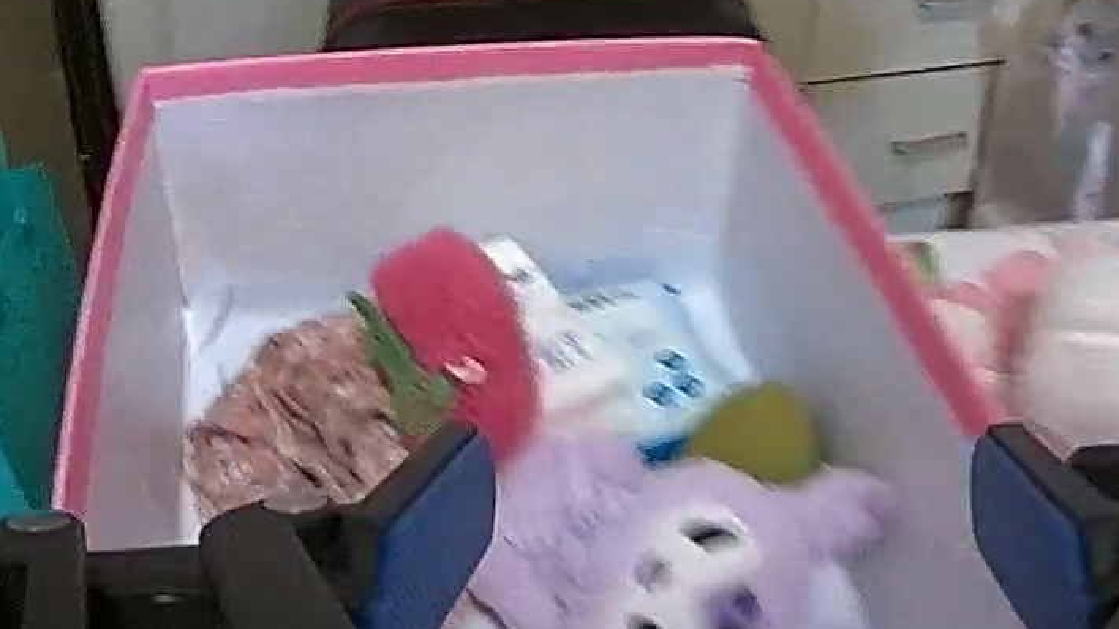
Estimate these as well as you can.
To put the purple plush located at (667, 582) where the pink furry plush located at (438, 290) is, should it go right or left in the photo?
Left.
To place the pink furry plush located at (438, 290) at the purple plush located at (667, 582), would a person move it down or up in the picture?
Down.
